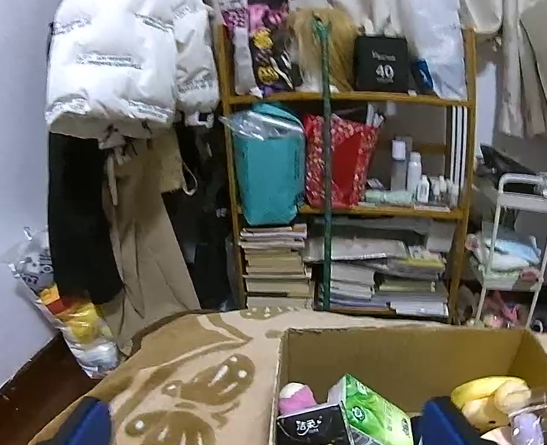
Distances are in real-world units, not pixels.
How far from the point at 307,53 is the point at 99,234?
2.458 ft

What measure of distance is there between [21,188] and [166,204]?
1.499 ft

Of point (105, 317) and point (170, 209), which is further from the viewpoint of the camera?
point (170, 209)

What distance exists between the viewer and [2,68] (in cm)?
85.8

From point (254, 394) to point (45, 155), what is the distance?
40.53 inches

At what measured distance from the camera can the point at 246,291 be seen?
118.6 cm

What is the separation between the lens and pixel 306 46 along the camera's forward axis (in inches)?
39.63

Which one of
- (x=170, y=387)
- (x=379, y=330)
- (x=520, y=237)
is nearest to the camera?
(x=379, y=330)

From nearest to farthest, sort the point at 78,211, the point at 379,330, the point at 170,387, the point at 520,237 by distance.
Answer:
the point at 379,330, the point at 170,387, the point at 78,211, the point at 520,237

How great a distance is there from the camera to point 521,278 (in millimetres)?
869

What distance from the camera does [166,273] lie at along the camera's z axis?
108.2 centimetres

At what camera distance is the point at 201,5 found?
89.1 cm

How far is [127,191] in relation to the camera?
973 mm

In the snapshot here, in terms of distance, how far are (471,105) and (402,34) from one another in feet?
0.943

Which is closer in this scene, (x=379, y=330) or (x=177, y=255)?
(x=379, y=330)

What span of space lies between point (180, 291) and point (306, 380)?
0.827 meters

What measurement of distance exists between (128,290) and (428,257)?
91.0 centimetres

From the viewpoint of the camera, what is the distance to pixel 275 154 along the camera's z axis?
39.08 inches

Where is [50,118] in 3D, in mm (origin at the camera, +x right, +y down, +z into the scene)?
(-421, -218, 632)

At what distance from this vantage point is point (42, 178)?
1033 mm

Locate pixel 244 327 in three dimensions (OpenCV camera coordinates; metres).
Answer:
(-0.044, 0.156, 0.554)

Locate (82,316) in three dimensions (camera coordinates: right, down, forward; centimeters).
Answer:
(-54.7, 24.9, 97.6)
